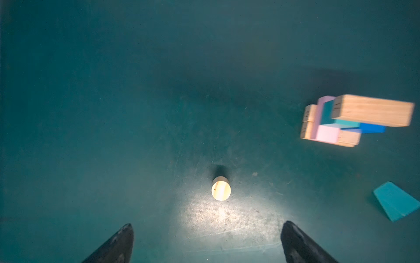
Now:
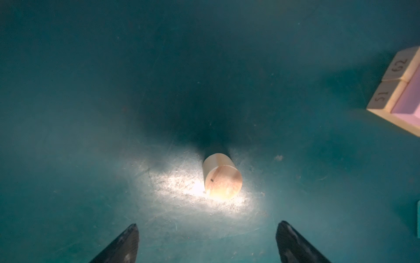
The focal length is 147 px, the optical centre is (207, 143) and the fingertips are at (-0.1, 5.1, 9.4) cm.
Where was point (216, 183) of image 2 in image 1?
[217, 190]
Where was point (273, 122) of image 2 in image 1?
[246, 154]
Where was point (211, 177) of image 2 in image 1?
[214, 187]
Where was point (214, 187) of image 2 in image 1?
[216, 193]
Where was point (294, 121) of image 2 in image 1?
[258, 152]
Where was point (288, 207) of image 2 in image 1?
[271, 205]
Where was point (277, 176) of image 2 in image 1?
[257, 185]
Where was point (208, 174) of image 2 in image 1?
[212, 186]
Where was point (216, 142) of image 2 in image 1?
[217, 170]
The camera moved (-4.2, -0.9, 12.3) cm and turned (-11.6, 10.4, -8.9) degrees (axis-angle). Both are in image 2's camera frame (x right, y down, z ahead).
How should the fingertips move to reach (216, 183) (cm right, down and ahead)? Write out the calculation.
In image 1: (217, 190)
Lens distortion: small
Corrected for the turn = (217, 190) rotated by (11.6, -10.4, 8.9) degrees = (185, 158)
Disparity in x = 185 - 216 = -31 px
Pixels from centre = 185 - 207 = -22 px
Depth = (focal length * move right - pixels from centre * move ahead) / disparity = (147 * (-4.2) - (-22) * 12.3) / (-31) = (-617.4 - (-270.6)) / (-31) = -346.8 / (-31) = 11.2 cm
Right of the camera: about 0.7 cm
Down from the camera: about 2.8 cm
From the fingertips = (right, down, depth) - fingertips = (0.7, 2.8, 11.2) - (-0.1, 5.1, 9.4) = (0.8, -2.3, 1.8) cm
Between the fingers? no
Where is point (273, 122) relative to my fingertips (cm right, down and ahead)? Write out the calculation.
In image 1: (246, 154)
Lens distortion: small
Corrected for the turn = (246, 154) rotated by (11.6, -10.4, 8.9) degrees = (219, 128)
Disparity in x = 219 - 273 = -54 px
Pixels from centre = 219 - 207 = 12 px
Depth = (focal length * move right - pixels from centre * move ahead) / disparity = (147 * (-4.2) - 12 * 12.3) / (-54) = (-617.4 - 147.6) / (-54) = -765 / (-54) = 14.2 cm
Right of the camera = (x - centre x) * depth / focal length = (273 - 207) * 14.2 / 147 = 6.4 cm
Down from the camera = (y - centre y) * depth / focal length = (122 - 143) * 14.2 / 147 = -2.0 cm
From the fingertips = (right, down, depth) - fingertips = (6.4, -2.0, 14.2) - (-0.1, 5.1, 9.4) = (6.5, -7.1, 4.8) cm
Between the fingers? no
